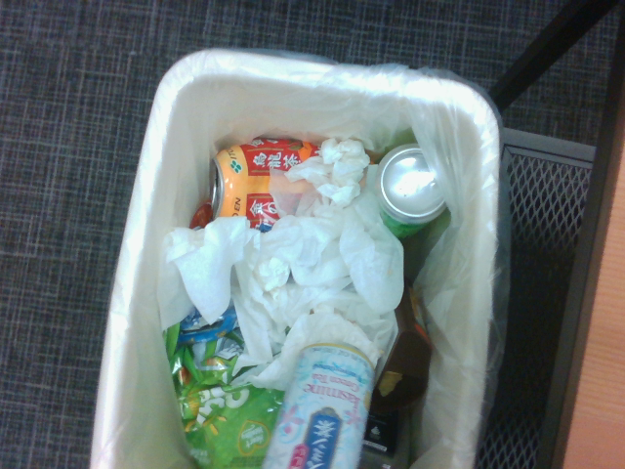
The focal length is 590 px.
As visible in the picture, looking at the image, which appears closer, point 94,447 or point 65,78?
point 94,447

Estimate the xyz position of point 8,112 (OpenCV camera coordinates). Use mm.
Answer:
(-393, -150, 768)

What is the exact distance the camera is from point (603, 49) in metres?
0.801

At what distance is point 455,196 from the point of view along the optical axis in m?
0.386

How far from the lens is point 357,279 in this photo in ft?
1.446

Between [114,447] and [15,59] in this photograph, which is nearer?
[114,447]

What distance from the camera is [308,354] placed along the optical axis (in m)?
0.420

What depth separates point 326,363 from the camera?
0.408m

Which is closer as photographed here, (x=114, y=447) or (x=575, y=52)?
(x=114, y=447)

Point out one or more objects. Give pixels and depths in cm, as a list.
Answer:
- green can (410,187): 40.4 cm
- orange can (257,178): 47.0 cm

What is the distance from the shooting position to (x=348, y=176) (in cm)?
45.9

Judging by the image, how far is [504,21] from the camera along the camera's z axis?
79.1 centimetres

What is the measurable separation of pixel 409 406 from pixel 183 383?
17.3 cm

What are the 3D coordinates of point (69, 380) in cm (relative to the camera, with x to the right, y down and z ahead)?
(-30.9, 19.1, 75.6)

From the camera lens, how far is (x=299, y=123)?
0.431 meters

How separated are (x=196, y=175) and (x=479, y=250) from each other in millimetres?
207

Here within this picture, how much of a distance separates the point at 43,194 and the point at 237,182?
0.417 meters

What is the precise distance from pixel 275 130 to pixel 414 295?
0.541 feet
